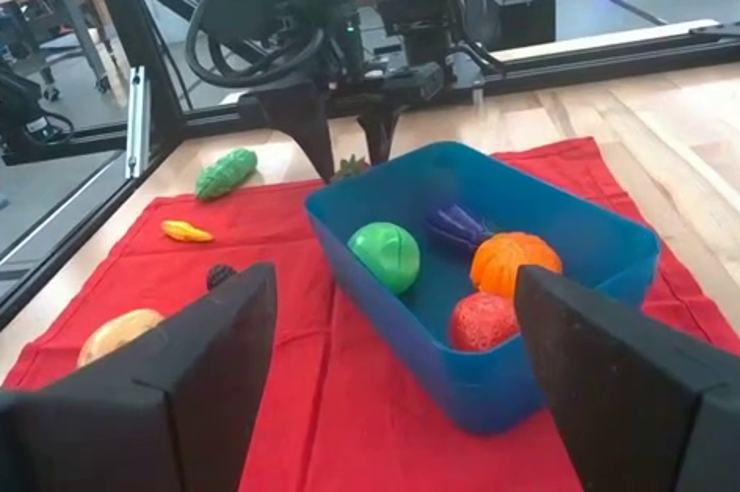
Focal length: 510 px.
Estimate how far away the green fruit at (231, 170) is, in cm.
57.3
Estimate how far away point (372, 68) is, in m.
0.422
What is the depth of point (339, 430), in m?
0.264
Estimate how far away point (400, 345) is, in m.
0.282
